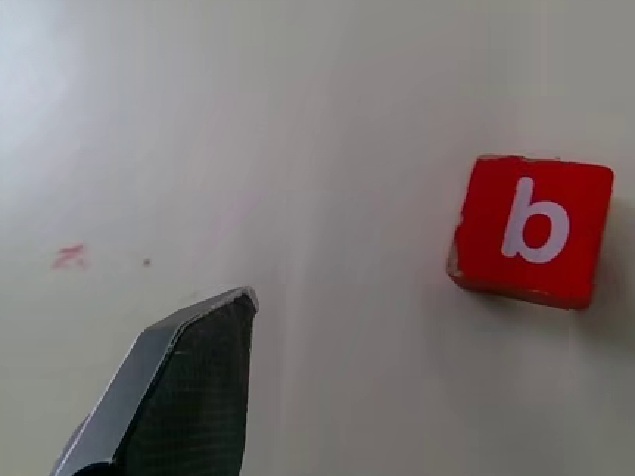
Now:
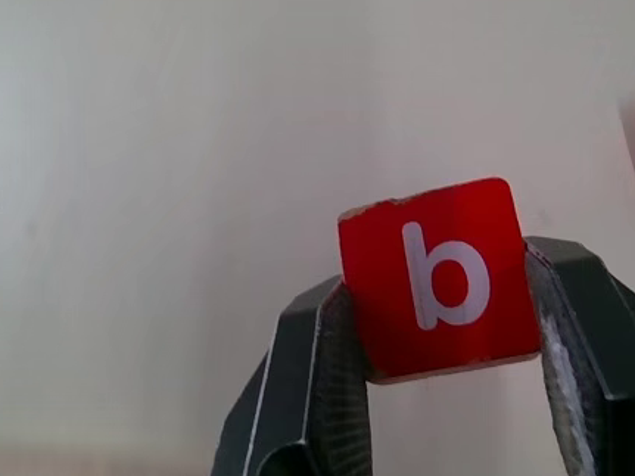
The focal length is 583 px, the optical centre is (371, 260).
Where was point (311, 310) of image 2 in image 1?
on the gripper
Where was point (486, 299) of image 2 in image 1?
moved
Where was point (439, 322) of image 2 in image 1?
moved
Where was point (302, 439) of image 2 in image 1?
on the gripper
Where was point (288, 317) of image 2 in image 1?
on the gripper
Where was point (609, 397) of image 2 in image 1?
on the gripper
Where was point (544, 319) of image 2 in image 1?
on the gripper
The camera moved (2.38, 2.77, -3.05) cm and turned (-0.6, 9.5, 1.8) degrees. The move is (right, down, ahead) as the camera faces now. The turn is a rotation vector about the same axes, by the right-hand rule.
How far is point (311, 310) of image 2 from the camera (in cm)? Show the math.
Match in image 1: it moves with the camera, so can't triangulate
Depth ≈ 9.0 cm
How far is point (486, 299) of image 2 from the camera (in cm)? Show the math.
Match in image 1: it moved, so can't triangulate
Depth ≈ 10.1 cm
